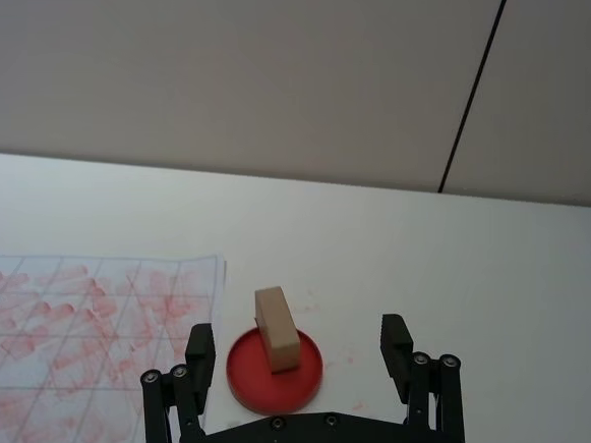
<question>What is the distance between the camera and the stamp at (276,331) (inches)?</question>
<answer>9.6 inches</answer>
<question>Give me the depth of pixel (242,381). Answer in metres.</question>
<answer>0.253 metres</answer>
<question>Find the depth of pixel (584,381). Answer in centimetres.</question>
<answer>28.1 centimetres</answer>
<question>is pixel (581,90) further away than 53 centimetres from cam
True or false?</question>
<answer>False</answer>
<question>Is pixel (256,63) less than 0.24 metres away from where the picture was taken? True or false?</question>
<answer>False</answer>
